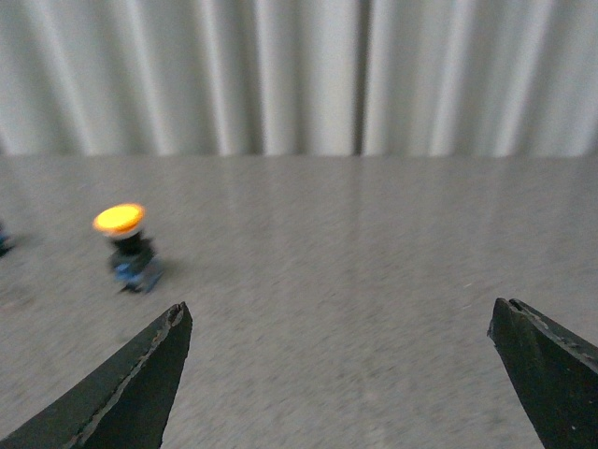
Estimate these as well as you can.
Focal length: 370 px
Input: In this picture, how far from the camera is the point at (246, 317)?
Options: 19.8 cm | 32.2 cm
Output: 32.2 cm
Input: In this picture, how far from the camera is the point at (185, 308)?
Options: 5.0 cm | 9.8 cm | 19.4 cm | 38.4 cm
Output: 9.8 cm
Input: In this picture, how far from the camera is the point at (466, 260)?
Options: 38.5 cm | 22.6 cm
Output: 38.5 cm
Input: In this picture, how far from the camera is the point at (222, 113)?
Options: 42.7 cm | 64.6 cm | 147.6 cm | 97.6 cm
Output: 64.6 cm
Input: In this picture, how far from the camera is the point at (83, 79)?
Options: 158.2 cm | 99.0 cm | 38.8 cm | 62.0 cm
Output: 62.0 cm
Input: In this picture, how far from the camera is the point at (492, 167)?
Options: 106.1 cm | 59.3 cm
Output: 59.3 cm
